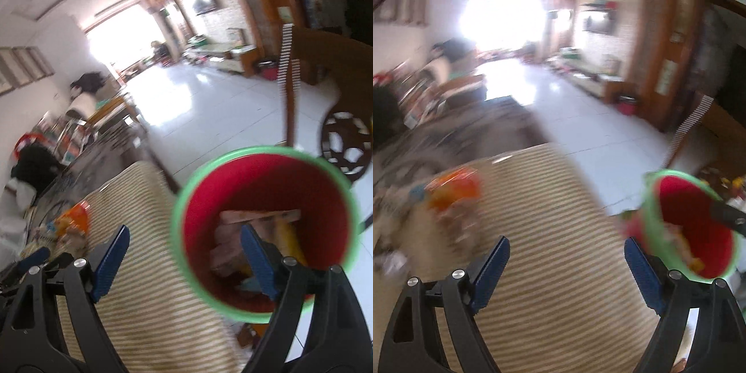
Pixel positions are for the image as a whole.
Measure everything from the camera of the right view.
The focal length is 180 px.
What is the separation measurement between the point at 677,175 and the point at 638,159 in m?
1.360

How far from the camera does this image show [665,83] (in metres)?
1.560

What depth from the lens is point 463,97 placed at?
5.070 ft

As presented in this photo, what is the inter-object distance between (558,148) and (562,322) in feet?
1.127

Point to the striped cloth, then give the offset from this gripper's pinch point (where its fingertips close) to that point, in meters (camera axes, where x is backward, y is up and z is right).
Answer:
(556, 229), offset (-0.141, -0.028, -0.011)

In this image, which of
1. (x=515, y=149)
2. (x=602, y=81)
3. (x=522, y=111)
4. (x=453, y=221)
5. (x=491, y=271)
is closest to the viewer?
(x=491, y=271)

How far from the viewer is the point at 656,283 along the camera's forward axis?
6.6 centimetres

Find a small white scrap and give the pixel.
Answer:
(391, 262)

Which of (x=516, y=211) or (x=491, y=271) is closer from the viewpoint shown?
(x=491, y=271)

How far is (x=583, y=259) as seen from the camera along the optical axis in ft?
0.789

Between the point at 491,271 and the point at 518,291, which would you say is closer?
the point at 491,271

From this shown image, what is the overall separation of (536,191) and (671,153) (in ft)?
1.596

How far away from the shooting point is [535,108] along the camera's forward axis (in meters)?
2.082

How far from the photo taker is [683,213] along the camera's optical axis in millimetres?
355

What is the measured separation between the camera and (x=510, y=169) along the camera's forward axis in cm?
34.8

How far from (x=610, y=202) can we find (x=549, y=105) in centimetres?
156.4

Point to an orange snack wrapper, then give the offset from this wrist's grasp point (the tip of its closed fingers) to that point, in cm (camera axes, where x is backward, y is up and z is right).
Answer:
[455, 189], offset (-12.7, 3.6, -17.7)

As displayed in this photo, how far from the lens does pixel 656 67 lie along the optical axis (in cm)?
153.1

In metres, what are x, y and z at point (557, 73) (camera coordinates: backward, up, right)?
(-3.137, 2.344, -0.070)

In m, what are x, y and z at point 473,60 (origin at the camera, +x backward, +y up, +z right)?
(-2.217, 2.191, -1.526)
